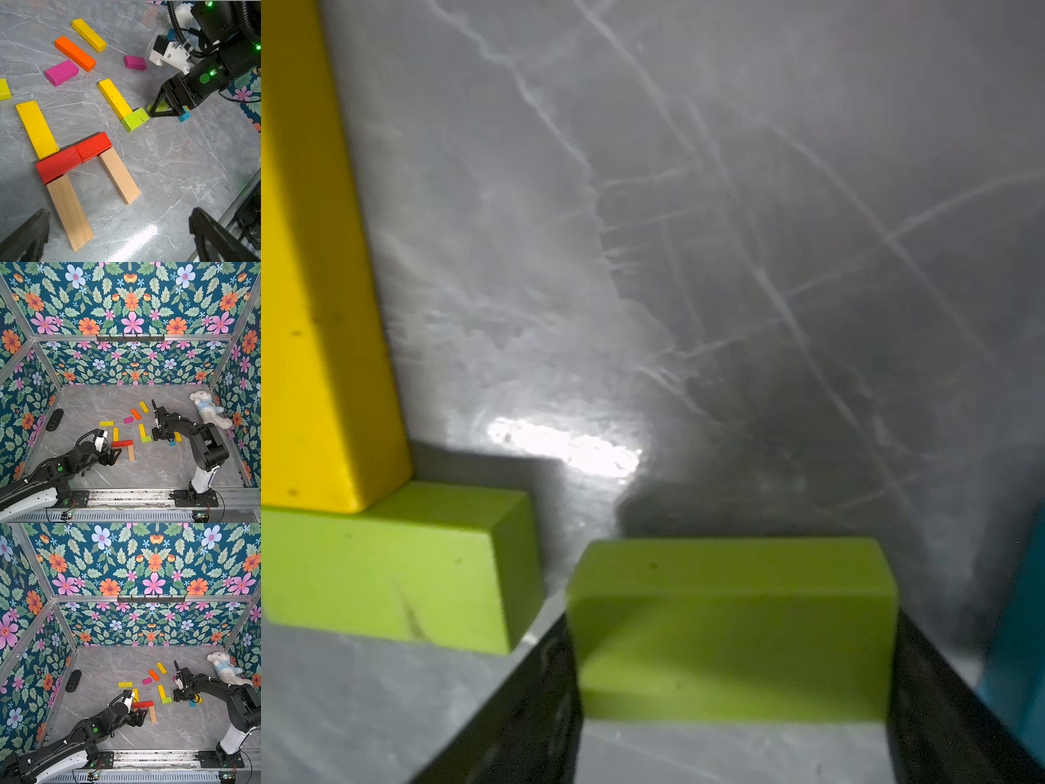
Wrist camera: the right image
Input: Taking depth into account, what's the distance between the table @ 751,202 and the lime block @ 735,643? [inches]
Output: 2.9 in
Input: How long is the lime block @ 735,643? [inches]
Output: 2.4 in
